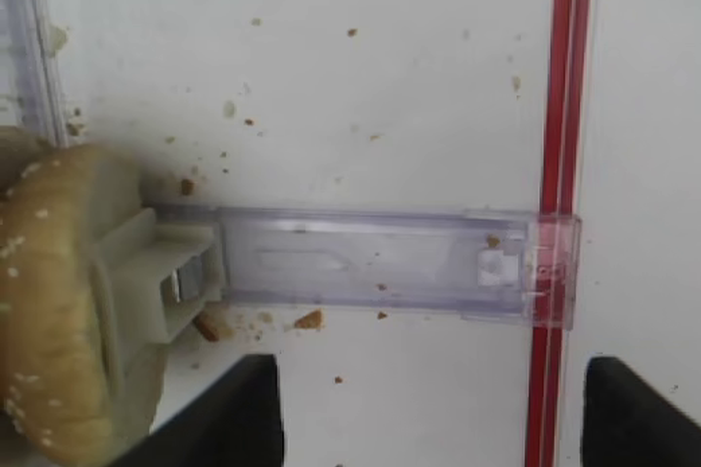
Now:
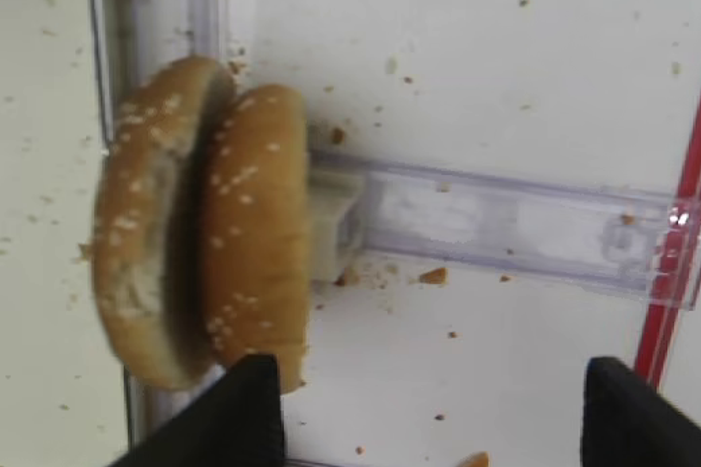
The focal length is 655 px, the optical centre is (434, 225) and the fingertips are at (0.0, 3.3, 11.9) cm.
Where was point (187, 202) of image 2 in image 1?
out of view
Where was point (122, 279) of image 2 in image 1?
out of view
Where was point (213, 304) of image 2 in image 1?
[2, 386]
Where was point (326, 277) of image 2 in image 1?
[159, 339]
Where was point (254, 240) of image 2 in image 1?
[26, 315]
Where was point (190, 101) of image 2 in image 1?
out of view
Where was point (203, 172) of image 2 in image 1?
out of view
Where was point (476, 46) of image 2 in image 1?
[312, 80]
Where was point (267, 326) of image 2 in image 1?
[56, 404]
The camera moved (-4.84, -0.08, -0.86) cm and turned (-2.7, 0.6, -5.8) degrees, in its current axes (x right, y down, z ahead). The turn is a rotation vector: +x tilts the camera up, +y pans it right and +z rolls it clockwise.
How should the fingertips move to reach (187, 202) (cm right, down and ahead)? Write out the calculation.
Match in image 1: out of view, so can't triangulate
Depth by eye ≈ 15.5 cm
Right of the camera = (x - centre x) · depth / focal length = (187 - 434) · 15.5 / 655 = -5.8 cm
Down from the camera = (y - centre y) · depth / focal length = (202 - 225) · 15.5 / 655 = -0.5 cm
Offset = (right, down, depth) - fingertips = (-5.8, -0.5, 15.5) - (0.0, 3.3, 11.9) = (-5.8, -3.8, 3.6) cm
Is that point where the fingertips would close? no
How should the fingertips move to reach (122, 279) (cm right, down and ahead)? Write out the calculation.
Match in image 1: out of view, so can't triangulate
Depth by eye ≈ 14.1 cm
Right of the camera = (x - centre x) · depth / focal length = (122 - 434) · 14.1 / 655 = -6.7 cm
Down from the camera = (y - centre y) · depth / focal length = (279 - 225) · 14.1 / 655 = 1.2 cm
Offset = (right, down, depth) - fingertips = (-6.7, 1.2, 14.1) - (0.0, 3.3, 11.9) = (-6.7, -2.1, 2.2) cm
Is that point where the fingertips would close? no
